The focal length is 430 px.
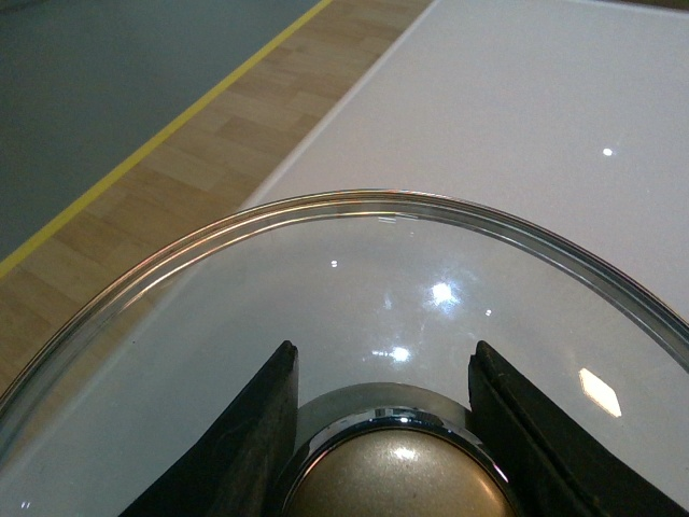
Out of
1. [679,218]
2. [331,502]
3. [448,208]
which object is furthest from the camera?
[679,218]

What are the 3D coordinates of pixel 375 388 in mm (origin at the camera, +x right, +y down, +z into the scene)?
(6, 25, 87)

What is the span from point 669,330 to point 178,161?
64.09 inches

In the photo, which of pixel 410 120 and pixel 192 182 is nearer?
pixel 410 120

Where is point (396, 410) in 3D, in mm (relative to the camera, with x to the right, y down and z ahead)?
(10, 27, 79)

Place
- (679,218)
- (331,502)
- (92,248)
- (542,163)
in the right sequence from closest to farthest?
(331,502), (679,218), (542,163), (92,248)

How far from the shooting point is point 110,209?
1.428m

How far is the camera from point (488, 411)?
0.087 meters

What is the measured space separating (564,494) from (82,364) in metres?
0.155

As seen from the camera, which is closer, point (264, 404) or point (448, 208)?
point (264, 404)

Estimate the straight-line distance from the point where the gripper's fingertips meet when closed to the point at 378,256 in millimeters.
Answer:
97

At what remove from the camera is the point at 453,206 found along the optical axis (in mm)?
176

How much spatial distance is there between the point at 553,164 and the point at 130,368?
0.283 m

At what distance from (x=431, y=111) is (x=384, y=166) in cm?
7.4

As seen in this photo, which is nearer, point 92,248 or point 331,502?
point 331,502

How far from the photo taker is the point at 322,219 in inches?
7.13

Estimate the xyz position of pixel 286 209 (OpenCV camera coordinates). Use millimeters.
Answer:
(-23, -22, 174)

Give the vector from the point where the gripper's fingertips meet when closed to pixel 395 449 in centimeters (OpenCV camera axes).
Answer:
(0.0, 1.1, -2.7)

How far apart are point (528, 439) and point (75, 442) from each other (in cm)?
15.1

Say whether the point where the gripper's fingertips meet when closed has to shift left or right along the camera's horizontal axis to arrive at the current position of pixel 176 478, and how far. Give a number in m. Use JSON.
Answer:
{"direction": "left", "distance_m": 0.033}

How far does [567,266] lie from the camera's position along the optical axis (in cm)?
16.4

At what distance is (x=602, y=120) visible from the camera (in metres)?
0.320

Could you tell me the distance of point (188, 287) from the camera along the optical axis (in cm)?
17.9

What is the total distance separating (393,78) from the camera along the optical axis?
36.5 centimetres

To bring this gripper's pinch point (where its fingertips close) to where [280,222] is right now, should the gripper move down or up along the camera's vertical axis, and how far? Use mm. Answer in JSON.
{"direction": "up", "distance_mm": 38}

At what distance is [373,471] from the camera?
73mm

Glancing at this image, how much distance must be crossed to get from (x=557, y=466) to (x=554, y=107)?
33.4 centimetres
